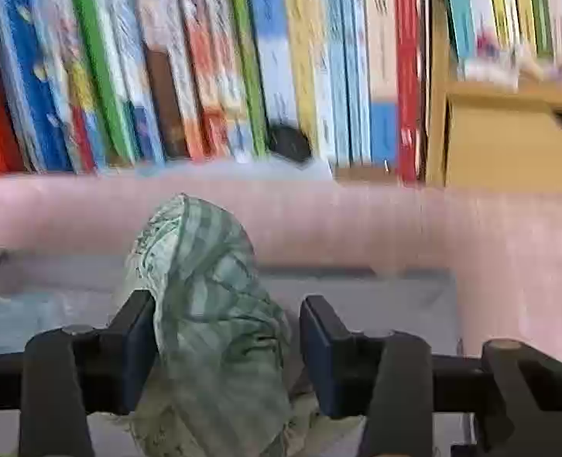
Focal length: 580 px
* **true distance the bundled green patterned cloth at (219,347) to the surface at (184,124) (millimeters):** 387
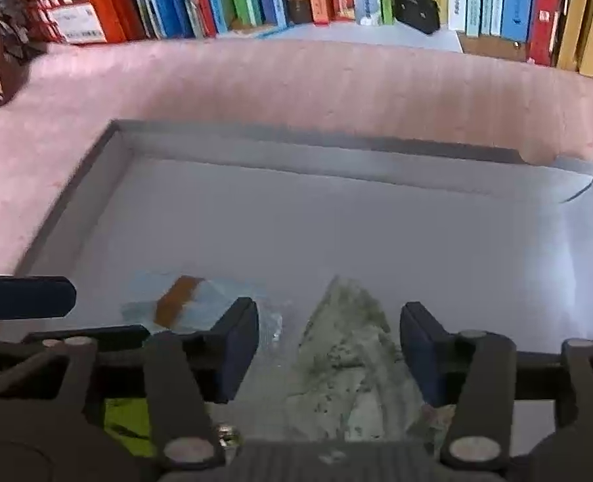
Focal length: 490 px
* **true distance the surface at (258,422) to the green cloth at (350,352) (millimeters):** 60
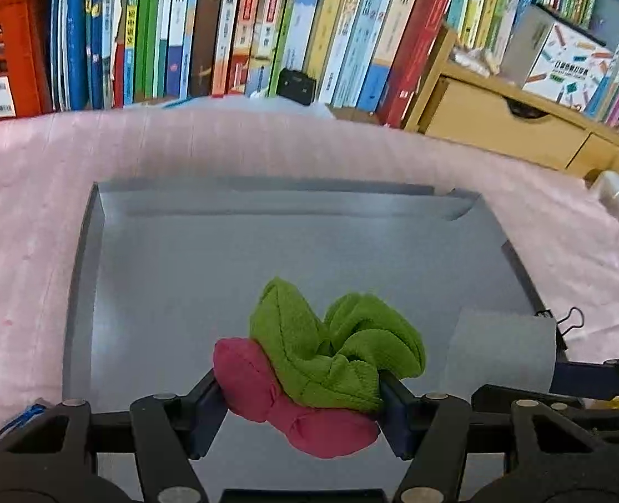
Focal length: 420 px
* **true distance the grey tray at (129,272) to the green scrunchie at (340,344) (millimeters):** 152
